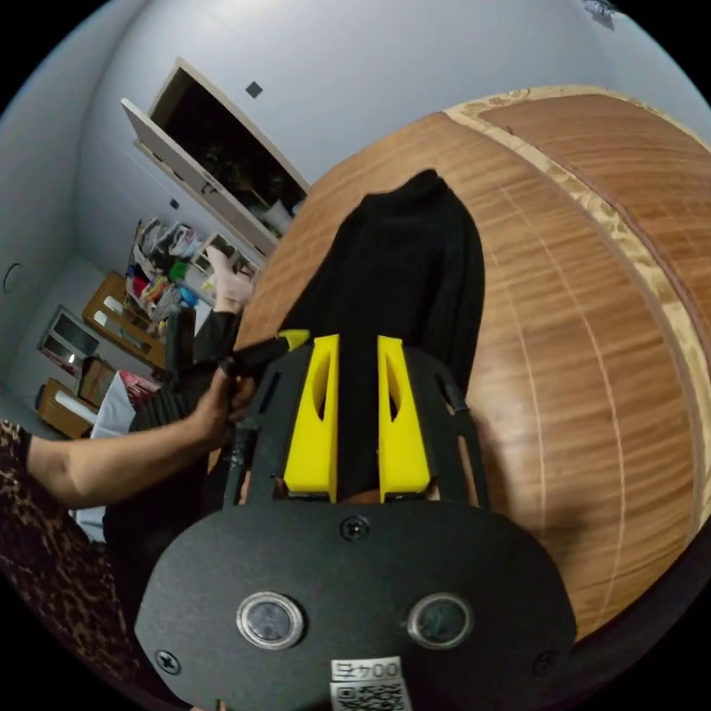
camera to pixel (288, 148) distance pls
roughly 54.5in
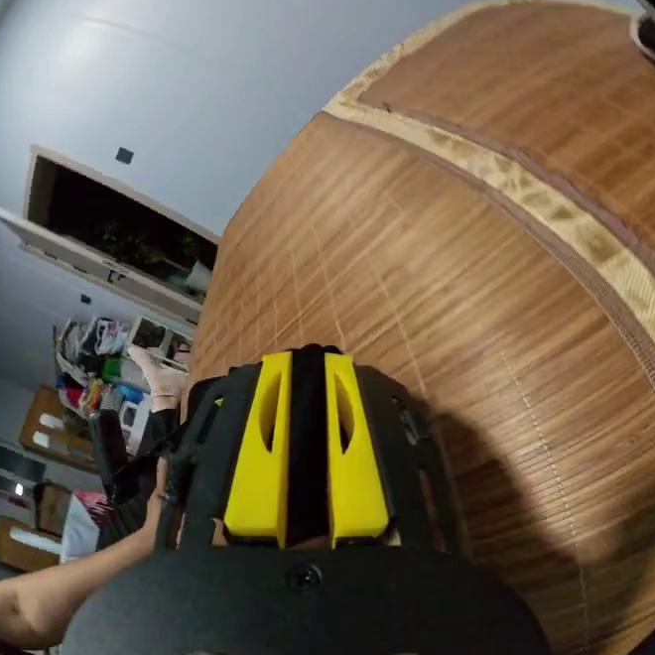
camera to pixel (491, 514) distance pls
roughly 4.9in
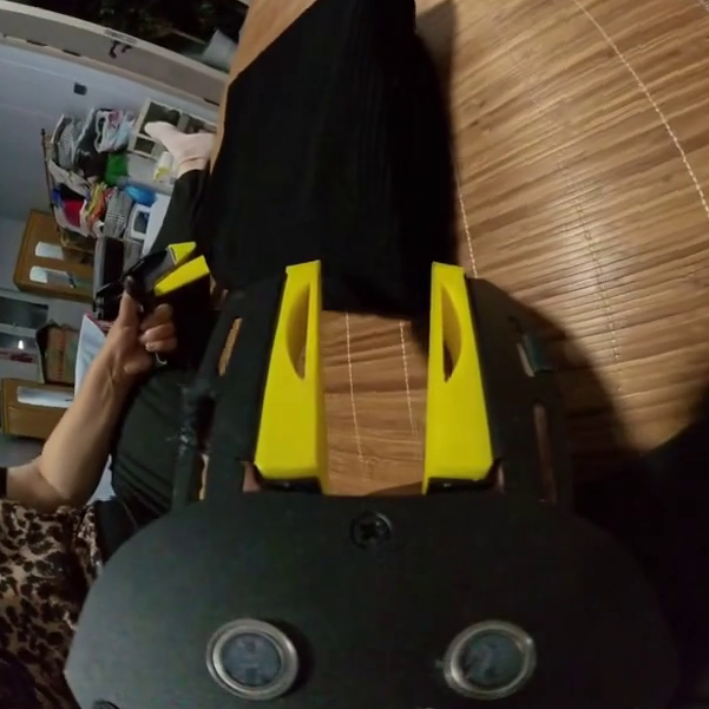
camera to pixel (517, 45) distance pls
roughly 5.7in
